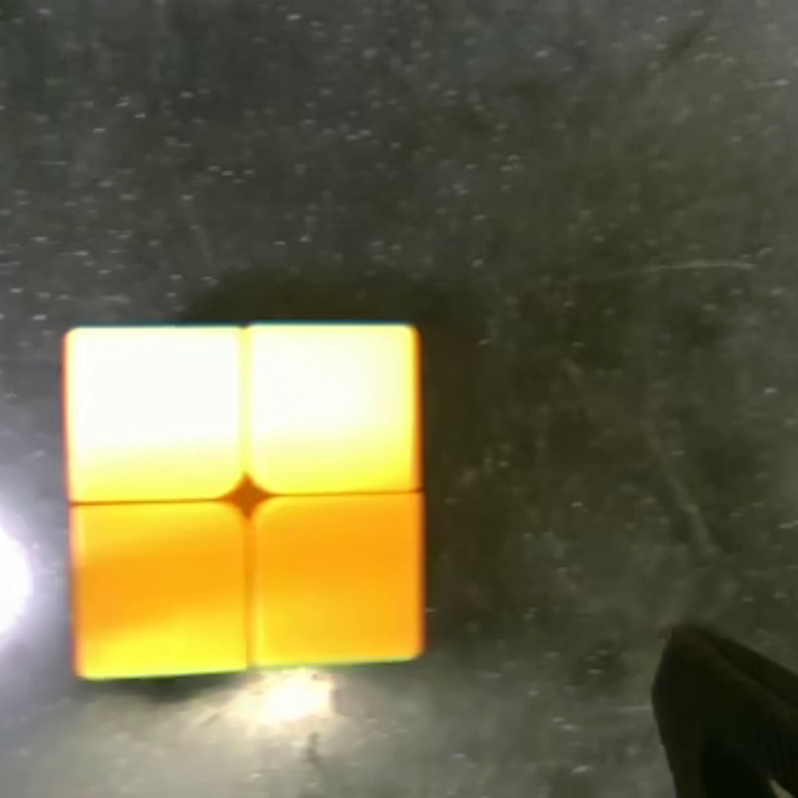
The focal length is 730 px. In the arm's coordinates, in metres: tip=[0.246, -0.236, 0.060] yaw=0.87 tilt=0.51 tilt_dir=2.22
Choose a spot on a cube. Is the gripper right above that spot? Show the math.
Cube: pixel (244, 497)
Going straight down, the gripper lands at: (310, 616)
Error right in the picture ≈ -0.011 m
Error up in the picture ≈ 0.017 m
Picture right, in the arm's axes = (cos(yaw), sin(yaw)) = (cos(0.87), sin(0.87)) = (0.645, 0.764)
Picture up, in the arm's axes = (-sin(yaw), cos(yaw)) = (-0.764, 0.645)
Move = error right * picture right + error up * picture up = -0.011 * (0.645, 0.764) + 0.017 * (-0.764, 0.645) = (-0.020, 0.003) m
Goal = tip + move = (0.246, -0.236) + (-0.020, 0.003) = (0.226, -0.233) m
Distance to move = sqrt((-0.020)^2 + 0.003^2) = 0.02022 m
Lined up (within 0.02 m)? 0.02022 >= 0.02, so no
